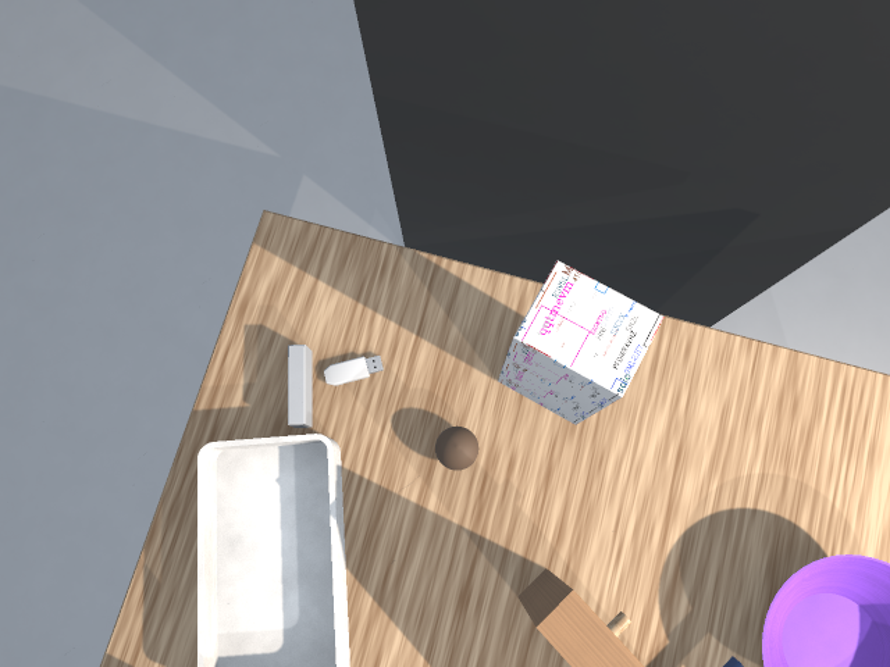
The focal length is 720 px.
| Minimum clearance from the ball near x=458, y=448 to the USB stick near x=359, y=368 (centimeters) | 7.0 |
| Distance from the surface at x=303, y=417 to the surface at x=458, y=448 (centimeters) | 11.8 |
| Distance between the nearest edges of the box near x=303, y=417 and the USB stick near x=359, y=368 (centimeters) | 1.0 |
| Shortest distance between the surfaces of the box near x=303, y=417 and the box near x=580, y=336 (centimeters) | 14.8 |
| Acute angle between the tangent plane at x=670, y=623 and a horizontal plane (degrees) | 0 |
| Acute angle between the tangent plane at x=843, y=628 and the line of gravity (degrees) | 90 |
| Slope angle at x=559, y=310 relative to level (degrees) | 0 |
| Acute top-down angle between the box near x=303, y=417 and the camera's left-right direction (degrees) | 88 |
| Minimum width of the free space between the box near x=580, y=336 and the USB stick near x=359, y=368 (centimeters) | 9.1 |
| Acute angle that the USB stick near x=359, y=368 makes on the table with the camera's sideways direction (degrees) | 15 |
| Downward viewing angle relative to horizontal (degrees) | 77 |
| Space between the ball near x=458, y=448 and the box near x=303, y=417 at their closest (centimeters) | 9.9 |
